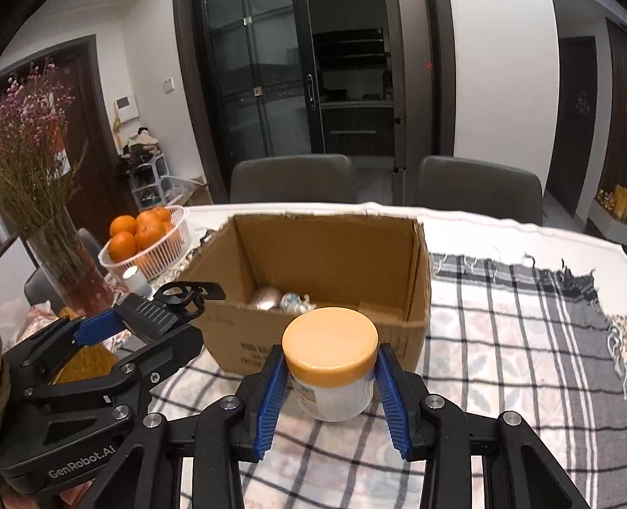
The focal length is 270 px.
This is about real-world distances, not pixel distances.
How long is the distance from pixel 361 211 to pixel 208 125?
1.489 metres

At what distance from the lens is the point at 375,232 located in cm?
29.6

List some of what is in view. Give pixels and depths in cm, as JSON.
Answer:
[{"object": "checked cloth", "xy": [478, 366], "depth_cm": 26.7}, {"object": "yellow lid", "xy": [329, 340], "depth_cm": 10.5}, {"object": "white jar", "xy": [333, 392], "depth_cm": 9.7}, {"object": "counter", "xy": [522, 331], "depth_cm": 28.9}]

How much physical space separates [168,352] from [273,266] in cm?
26.6

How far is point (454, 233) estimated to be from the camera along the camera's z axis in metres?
0.508

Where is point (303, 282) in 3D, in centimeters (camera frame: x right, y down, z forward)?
(-1.4, 3.9, 37.3)

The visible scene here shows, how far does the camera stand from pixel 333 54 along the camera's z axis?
2730mm

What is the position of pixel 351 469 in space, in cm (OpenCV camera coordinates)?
(3.4, 21.2, 20.1)

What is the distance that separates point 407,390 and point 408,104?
1614 millimetres

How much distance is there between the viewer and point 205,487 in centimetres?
4.0

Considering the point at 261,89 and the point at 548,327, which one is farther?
the point at 261,89

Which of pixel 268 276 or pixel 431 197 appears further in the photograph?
pixel 431 197

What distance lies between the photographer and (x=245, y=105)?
1.470 m

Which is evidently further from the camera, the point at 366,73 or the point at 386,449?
the point at 366,73

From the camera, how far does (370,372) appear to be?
10.1 cm

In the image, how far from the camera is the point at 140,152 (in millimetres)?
1477

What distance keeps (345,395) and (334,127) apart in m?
3.477

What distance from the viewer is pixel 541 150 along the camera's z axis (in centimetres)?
96.0
